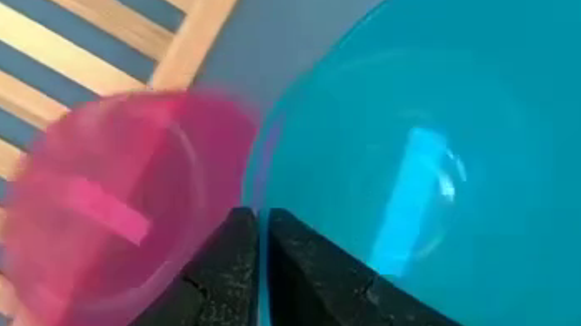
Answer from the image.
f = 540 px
camera-to-spot at pixel (163, 190) distance: 248 mm
the spot at pixel (503, 127) camera range: 161 mm
depth at the spot at pixel (150, 70): 251 mm
the spot at pixel (398, 213) z-depth: 163 mm
direct distance the spot at pixel (503, 127)–the spot at pixel (277, 276): 98 mm
sensor-to-spot at pixel (387, 137) distance: 157 mm
lens-to-spot at pixel (120, 291) distance: 245 mm
the spot at pixel (277, 276) camera distance: 90 mm
